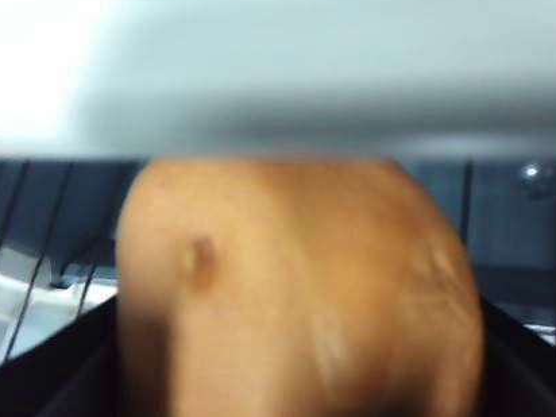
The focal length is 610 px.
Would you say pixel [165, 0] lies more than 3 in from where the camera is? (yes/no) no
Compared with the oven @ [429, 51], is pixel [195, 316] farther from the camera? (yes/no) yes
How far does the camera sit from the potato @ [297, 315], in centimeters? 7.6
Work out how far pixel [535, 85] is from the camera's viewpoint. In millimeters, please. 60
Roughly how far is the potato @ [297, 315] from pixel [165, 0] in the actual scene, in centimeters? 4.0
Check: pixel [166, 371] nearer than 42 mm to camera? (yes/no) no
